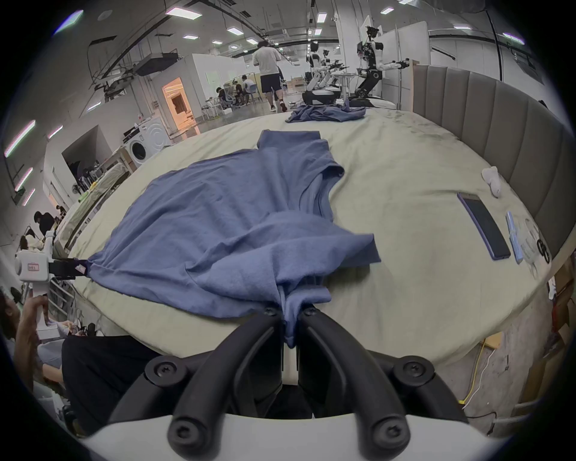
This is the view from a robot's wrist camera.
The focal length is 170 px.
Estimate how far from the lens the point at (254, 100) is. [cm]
530.5

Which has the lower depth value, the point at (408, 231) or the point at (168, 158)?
point at (408, 231)

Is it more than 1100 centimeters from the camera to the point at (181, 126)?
No

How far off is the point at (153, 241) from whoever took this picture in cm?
26.6

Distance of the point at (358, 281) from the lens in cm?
17.9

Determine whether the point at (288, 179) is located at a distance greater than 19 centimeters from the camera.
Yes

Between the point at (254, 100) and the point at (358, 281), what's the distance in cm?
738.2

